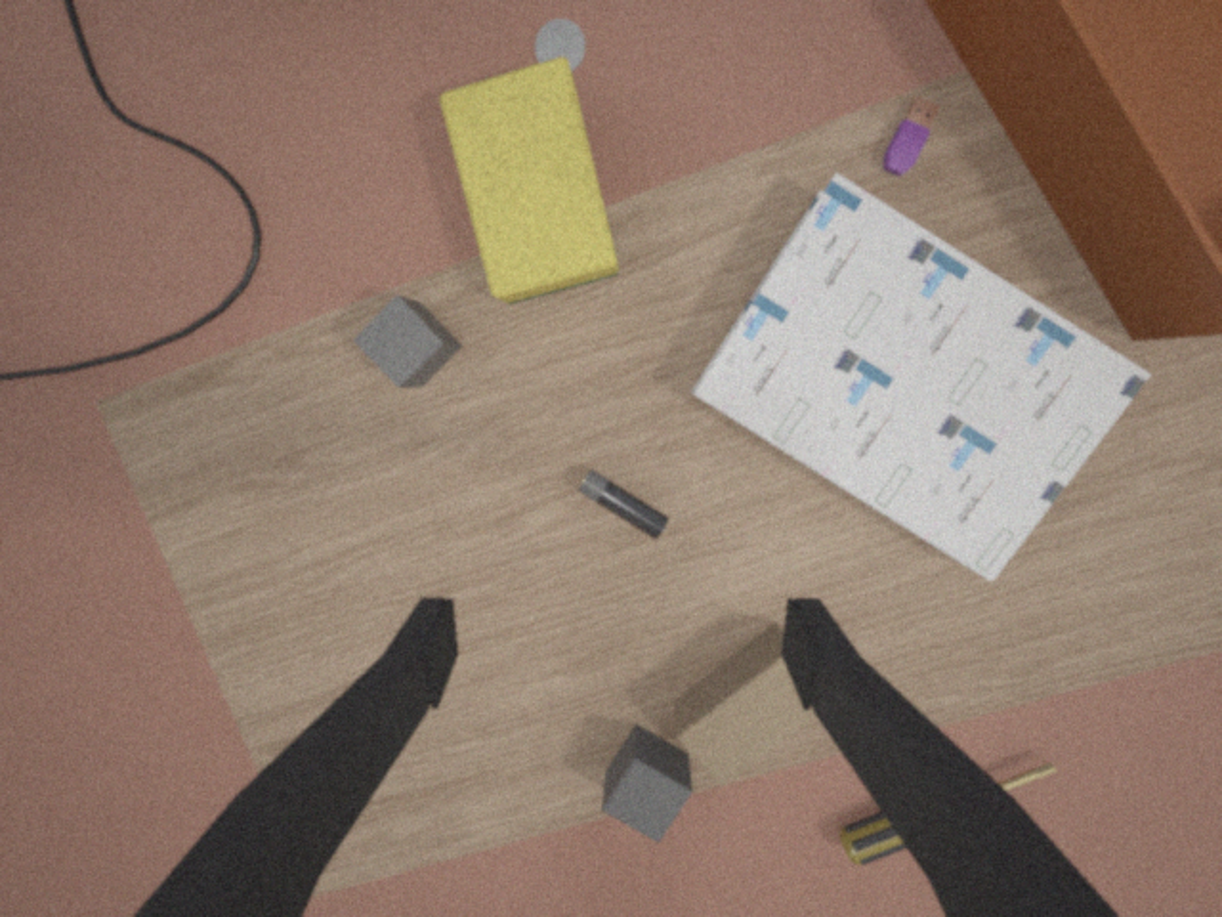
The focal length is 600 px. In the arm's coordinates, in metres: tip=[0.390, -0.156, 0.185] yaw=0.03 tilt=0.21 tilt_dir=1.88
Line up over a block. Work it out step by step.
Block: pixel (648, 784)
Spot straight below the gripper: (633, 514)
Offset right in the picture: about 0.009 m
Offset up in the picture: about -0.138 m
Picture right, in the arm's axes = (cos(yaw), sin(yaw)) = (cos(0.03), sin(0.03)) = (1.000, 0.030)
Picture up, in the arm's axes = (-sin(yaw), cos(yaw)) = (-0.030, 1.000)
Move = offset right * picture right + offset up * picture up = 0.009 * (1.000, 0.030) + (-0.138) * (-0.030, 1.000) = (0.013, -0.138) m
Target = tip + move = (0.390, -0.156) + (0.013, -0.138) = (0.403, -0.294) m
Distance to move = sqrt(0.013^2 + (-0.138)^2) = 0.139 m
Already lined up (within 0.02 m)? 0.139 >= 0.02, so no
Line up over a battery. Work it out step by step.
Battery: pixel (623, 505)
Spot straight below the gripper: (633, 514)
Offset right in the picture: about -0.006 m
Offset up in the picture: about 0.005 m
Picture right, in the arm's axes = (cos(yaw), sin(yaw)) = (cos(0.03), sin(0.03)) = (1.000, 0.030)
Picture up, in the arm's axes = (-sin(yaw), cos(yaw)) = (-0.030, 1.000)
Move = offset right * picture right + offset up * picture up = -0.006 * (1.000, 0.030) + 0.005 * (-0.030, 1.000) = (-0.006, 0.005) m
Target = tip + move = (0.390, -0.156) + (-0.006, 0.005) = (0.384, -0.151) m
Distance to move = sqrt((-0.006)^2 + 0.005^2) = 0.008 m
Already lined up (within 0.02 m)? 0.008 < 0.02, so yes
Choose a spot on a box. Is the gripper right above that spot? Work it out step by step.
Box: pixel (741, 709)
Spot straight below the gripper: (633, 514)
Offset right in the picture: about 0.056 m
Offset up in the picture: about -0.095 m
Picture right, in the arm's axes = (cos(yaw), sin(yaw)) = (cos(0.03), sin(0.03)) = (1.000, 0.030)
Picture up, in the arm's axes = (-sin(yaw), cos(yaw)) = (-0.030, 1.000)
Move = offset right * picture right + offset up * picture up = 0.056 * (1.000, 0.030) + (-0.095) * (-0.030, 1.000) = (0.059, -0.093) m
Target = tip + move = (0.390, -0.156) + (0.059, -0.093) = (0.449, -0.249) m
Distance to move = sqrt(0.059^2 + (-0.093)^2) = 0.110 m
Lined up (within 0.02 m)? 0.110 >= 0.02, so no
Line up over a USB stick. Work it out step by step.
USB stick: pixel (909, 138)
Spot straight below the gripper: (633, 514)
Offset right in the picture: about 0.132 m
Offset up in the picture: about 0.186 m
Picture right, in the arm's axes = (cos(yaw), sin(yaw)) = (cos(0.03), sin(0.03)) = (1.000, 0.030)
Picture up, in the arm's axes = (-sin(yaw), cos(yaw)) = (-0.030, 1.000)
Move = offset right * picture right + offset up * picture up = 0.132 * (1.000, 0.030) + 0.186 * (-0.030, 1.000) = (0.126, 0.190) m
Target = tip + move = (0.390, -0.156) + (0.126, 0.190) = (0.516, 0.034) m
Distance to move = sqrt(0.126^2 + 0.190^2) = 0.228 m
Already lined up (within 0.02 m)? 0.228 >= 0.02, so no
